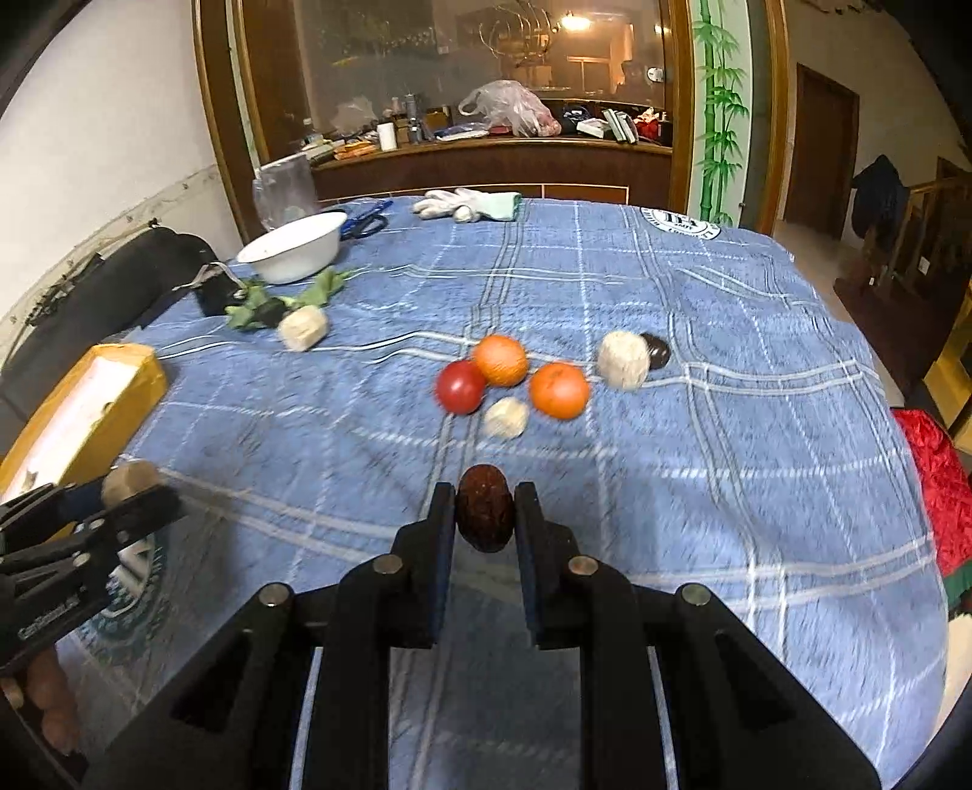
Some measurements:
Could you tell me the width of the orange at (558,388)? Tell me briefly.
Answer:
1.3 in, roughly.
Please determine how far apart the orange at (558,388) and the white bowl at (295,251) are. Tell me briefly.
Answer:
Straight line: 13.5 in.
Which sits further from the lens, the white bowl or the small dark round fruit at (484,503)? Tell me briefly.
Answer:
It's the white bowl.
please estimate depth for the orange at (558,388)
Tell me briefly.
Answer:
It's about 7.9 in away.
